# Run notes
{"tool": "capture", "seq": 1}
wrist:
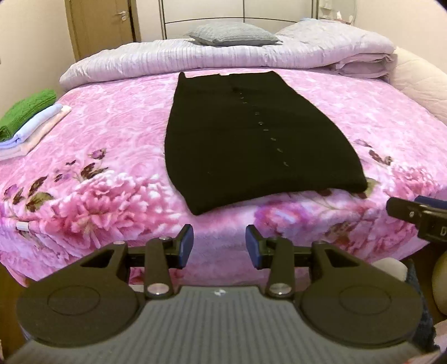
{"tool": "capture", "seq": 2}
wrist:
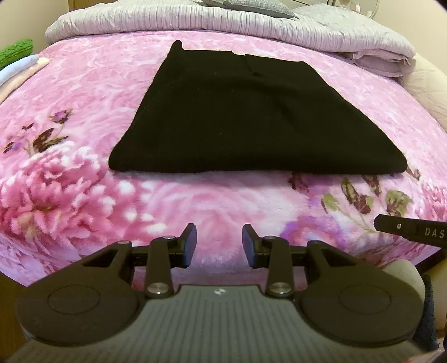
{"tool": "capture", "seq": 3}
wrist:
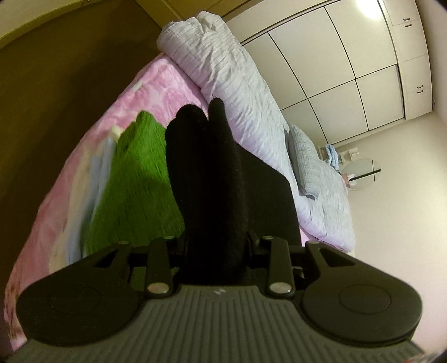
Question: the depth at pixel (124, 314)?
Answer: 46 millimeters.

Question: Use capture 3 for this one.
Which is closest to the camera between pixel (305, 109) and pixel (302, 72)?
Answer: Pixel (302, 72).

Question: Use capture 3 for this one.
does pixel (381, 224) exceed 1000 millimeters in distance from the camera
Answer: Yep.

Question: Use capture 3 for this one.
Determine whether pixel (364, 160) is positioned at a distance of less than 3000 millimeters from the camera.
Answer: Yep.

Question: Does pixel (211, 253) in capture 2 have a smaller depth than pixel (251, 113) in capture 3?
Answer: Yep.

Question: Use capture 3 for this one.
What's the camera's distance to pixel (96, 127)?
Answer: 360 millimeters.

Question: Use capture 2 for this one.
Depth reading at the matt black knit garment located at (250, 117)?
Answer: 271 millimeters.

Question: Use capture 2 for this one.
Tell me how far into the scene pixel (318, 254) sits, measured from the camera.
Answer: 79 millimeters.

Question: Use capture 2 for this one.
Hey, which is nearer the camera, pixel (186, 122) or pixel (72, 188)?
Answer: Pixel (72, 188).

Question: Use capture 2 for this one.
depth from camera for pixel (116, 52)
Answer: 483 millimeters.

